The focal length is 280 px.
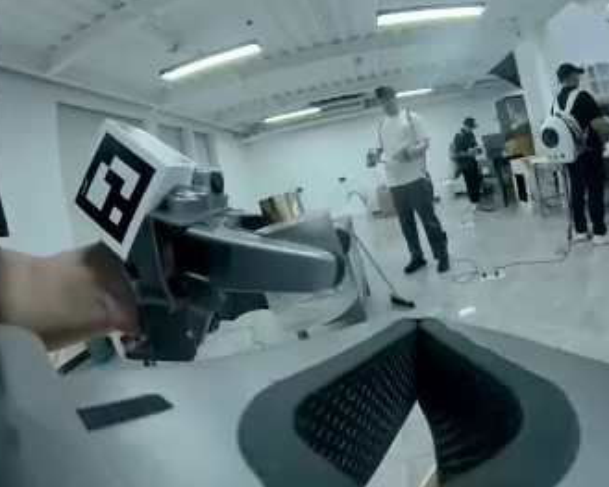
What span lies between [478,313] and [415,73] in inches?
168.43

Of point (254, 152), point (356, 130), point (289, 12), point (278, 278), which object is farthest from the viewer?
point (254, 152)

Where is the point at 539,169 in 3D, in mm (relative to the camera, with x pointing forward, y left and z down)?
(2722, -3074, -902)

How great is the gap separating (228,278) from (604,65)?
6.073 meters

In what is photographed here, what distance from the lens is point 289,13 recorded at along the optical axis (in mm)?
2515

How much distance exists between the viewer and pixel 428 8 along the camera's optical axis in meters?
1.962

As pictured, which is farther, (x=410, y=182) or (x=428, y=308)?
(x=410, y=182)

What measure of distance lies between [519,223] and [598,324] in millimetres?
2373

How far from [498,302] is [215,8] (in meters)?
3.612

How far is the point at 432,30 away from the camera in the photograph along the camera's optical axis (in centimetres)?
284.1

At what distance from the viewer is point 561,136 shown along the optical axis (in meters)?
1.459

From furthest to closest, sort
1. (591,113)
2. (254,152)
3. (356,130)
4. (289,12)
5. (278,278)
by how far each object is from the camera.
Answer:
(254,152) > (356,130) > (289,12) > (591,113) > (278,278)

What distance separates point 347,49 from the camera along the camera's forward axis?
10.764 feet

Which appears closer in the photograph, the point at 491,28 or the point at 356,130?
the point at 491,28

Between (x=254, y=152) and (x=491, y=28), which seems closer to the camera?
(x=491, y=28)

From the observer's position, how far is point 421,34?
2.908 metres

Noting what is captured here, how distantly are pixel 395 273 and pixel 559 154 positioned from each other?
79.91 inches

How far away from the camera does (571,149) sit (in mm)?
1431

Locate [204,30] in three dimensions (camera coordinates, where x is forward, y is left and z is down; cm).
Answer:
(266.3, 128.1, -219.2)

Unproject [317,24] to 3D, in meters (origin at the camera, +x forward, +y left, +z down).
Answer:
(2.784, 0.038, -2.546)

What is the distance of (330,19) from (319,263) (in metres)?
3.593

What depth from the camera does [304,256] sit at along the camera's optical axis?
156 millimetres

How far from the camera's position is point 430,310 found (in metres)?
1.964
